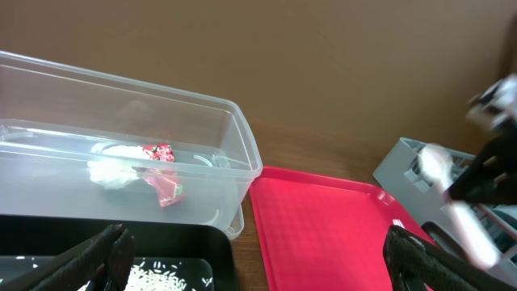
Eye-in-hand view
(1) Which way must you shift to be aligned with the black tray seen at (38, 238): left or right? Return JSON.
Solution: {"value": "left"}
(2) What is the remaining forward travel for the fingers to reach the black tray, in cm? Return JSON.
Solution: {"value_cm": 9.2}
